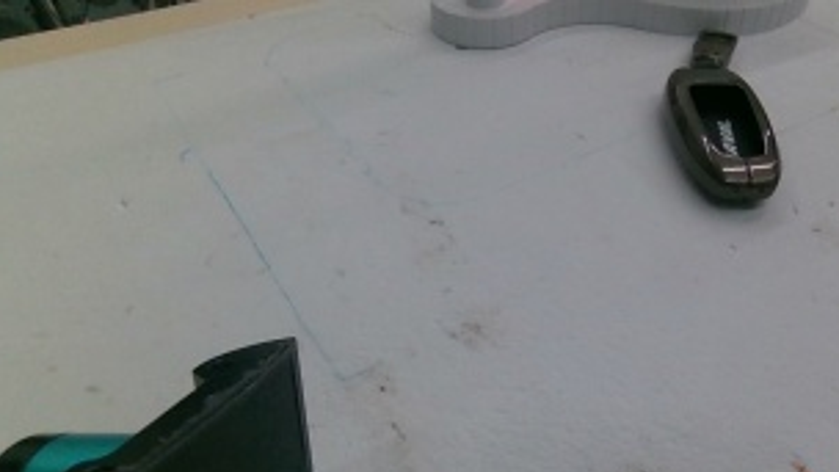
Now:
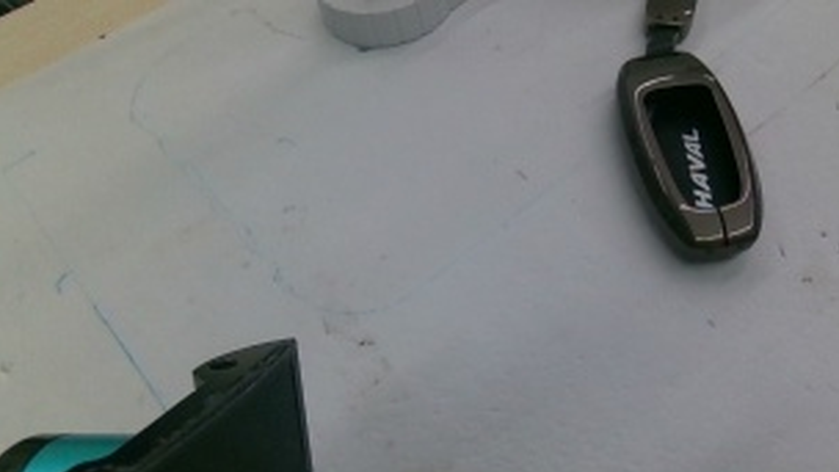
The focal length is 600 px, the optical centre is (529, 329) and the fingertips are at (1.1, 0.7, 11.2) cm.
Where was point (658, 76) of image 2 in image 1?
[701, 78]
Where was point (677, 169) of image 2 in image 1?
[712, 134]
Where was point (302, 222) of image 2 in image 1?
[393, 142]
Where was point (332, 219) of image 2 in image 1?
[419, 143]
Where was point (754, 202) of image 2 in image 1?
[775, 162]
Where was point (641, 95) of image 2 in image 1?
[686, 87]
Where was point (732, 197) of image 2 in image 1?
[757, 153]
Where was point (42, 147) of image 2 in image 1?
[189, 73]
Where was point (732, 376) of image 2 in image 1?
[749, 283]
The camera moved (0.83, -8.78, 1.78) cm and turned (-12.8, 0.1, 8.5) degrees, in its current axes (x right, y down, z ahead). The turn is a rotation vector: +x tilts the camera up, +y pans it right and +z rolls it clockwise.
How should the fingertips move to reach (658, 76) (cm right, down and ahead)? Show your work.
In image 1: (701, 78)
Lens distortion: small
With the camera's turn undone = (701, 78) rotated by (12.8, -0.1, -8.5) degrees = (668, -126)
Disparity in y = -126 - 76 = -202 px
Pixels from centre = -126 - 329 = -455 px
Depth = (focal length * move down - pixels from centre * move ahead) / disparity = (600 * (-8.78) - (-455) * 1.78) / (-202) = (-5268 - (-809.9)) / (-202) = -4458.1 / (-202) = 22.1 cm
Right of the camera = (x - centre x) * depth / focal length = (658 - 529) * 22.1 / 600 = 4.8 cm
Down from the camera = (y - centre y) * depth / focal length = (76 - 329) * 22.1 / 600 = -9.3 cm
From the fingertips = (right, down, depth) - fingertips = (4.8, -9.3, 22.1) - (1.1, 0.7, 11.2) = (3.7, -10.0, 10.9) cm
Would the fingertips close on that exact spot? no
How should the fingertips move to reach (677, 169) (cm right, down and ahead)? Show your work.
In image 1: (712, 134)
Lens distortion: small
With the camera's turn undone = (712, 134) rotated by (12.8, -0.1, -8.5) degrees = (686, -57)
Disparity in y = -57 - 169 = -226 px
Pixels from centre = -57 - 329 = -386 px
Depth = (focal length * move down - pixels from centre * move ahead) / disparity = (600 * (-8.78) - (-386) * 1.78) / (-226) = (-5268 - (-687.08)) / (-226) = -4580.92 / (-226) = 20.3 cm
Right of the camera = (x - centre x) * depth / focal length = (677 - 529) * 20.3 / 600 = 5.0 cm
Down from the camera = (y - centre y) * depth / focal length = (169 - 329) * 20.3 / 600 = -5.4 cm
From the fingertips = (right, down, depth) - fingertips = (5.0, -5.4, 20.3) - (1.1, 0.7, 11.2) = (3.9, -6.1, 9.1) cm
Would the fingertips close on that exact spot? no
